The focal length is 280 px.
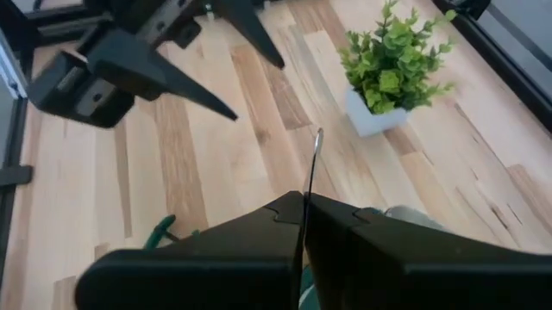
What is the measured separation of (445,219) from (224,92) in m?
0.351

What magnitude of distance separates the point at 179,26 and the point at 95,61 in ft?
0.223

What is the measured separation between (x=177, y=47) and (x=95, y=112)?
345 millimetres

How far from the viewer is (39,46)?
19.07 inches

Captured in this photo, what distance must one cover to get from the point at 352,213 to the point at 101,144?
41.6 cm

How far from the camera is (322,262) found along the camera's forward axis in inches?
3.01

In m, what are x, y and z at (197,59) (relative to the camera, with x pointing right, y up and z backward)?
(-0.133, 0.163, -0.469)

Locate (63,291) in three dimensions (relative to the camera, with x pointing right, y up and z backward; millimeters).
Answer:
(-234, -148, -305)

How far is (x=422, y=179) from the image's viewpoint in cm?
36.8

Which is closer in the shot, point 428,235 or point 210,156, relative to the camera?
point 428,235

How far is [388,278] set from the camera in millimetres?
38

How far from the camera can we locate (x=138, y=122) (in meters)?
0.410

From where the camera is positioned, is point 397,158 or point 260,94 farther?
point 260,94

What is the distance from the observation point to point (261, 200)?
13.97 inches

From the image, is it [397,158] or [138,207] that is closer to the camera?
[138,207]

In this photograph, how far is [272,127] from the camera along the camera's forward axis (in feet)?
1.332

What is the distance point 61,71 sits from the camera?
154mm

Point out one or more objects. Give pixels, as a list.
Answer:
- thin silver blade (312, 176)
